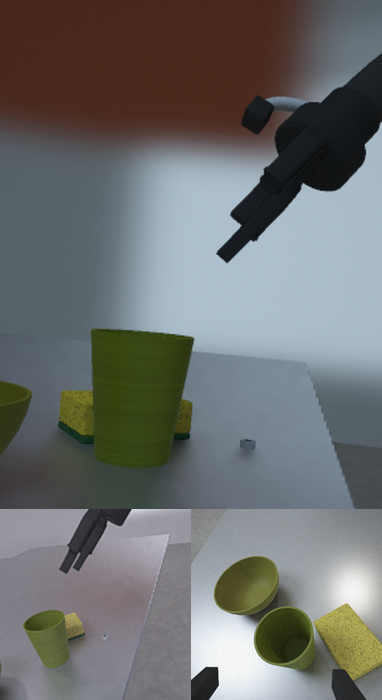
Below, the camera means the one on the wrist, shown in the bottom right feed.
- The cup located at (286, 638) or the spot at (195, 597): which one is farther away from the camera?
- The spot at (195, 597).
- The sponge located at (351, 642) or the spot at (312, 619): which one is farther away from the camera?
- The spot at (312, 619).
- The spot at (338, 537) or the spot at (348, 570): which one is farther away from the camera?
- The spot at (338, 537).
- The bowl located at (247, 586) or the spot at (222, 535): which one is farther away from the camera?
- The spot at (222, 535).
- Find the depth of the spot at (373, 614).
- 31.4 cm.
- the camera and the spot at (302, 684) less than 70 cm apart? Answer yes or no.
- Yes.
- Tell me how far it is between the cup located at (286, 638) and the bowl located at (247, 586).
- 19.2 cm.
